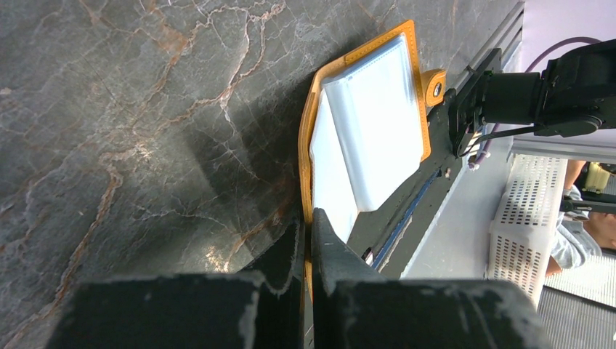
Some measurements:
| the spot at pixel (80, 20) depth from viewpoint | 8.8 centimetres |
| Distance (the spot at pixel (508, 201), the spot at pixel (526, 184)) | 7.2 centimetres |
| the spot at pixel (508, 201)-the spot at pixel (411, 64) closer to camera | The spot at pixel (411, 64) |
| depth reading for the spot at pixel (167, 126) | 11.2 centimetres |
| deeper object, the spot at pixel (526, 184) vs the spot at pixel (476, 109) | The spot at pixel (526, 184) |
